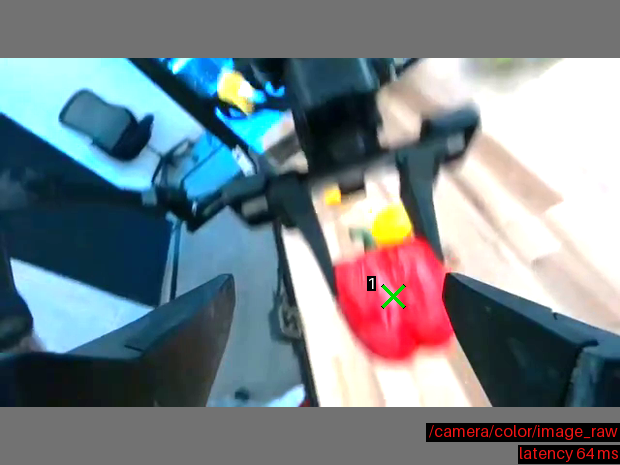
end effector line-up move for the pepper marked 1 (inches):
right: 1.3; down: 1.6
